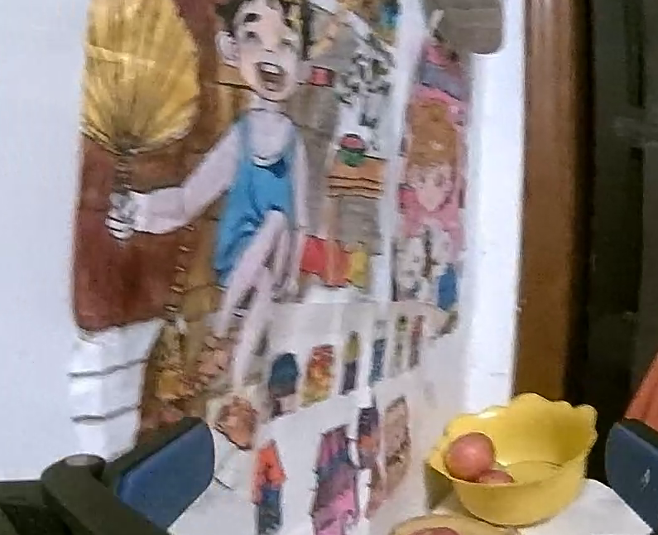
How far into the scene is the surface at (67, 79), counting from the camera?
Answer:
about 26.3cm
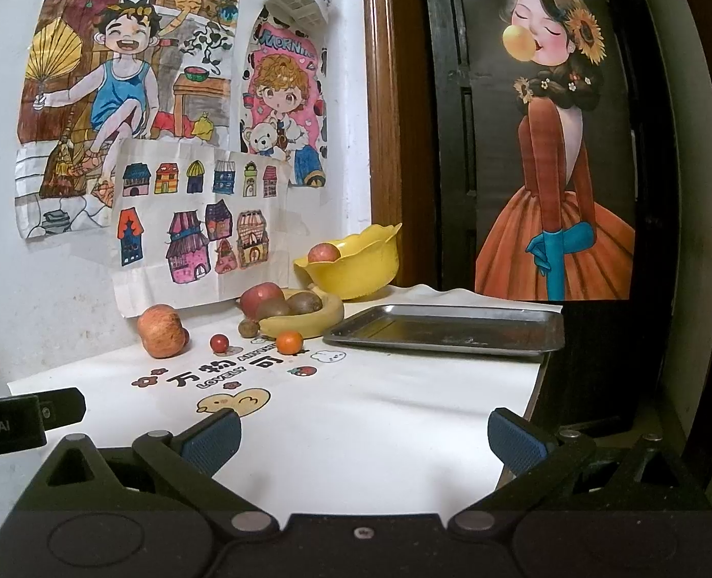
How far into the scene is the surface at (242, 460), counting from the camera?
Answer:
about 24.2cm
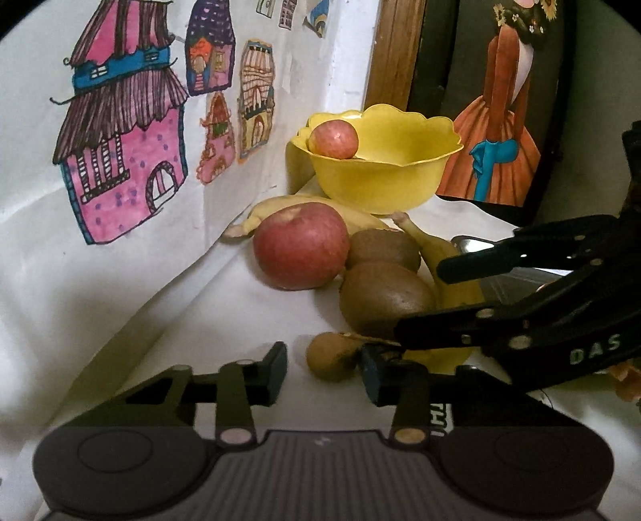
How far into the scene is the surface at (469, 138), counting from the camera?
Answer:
about 73.3cm
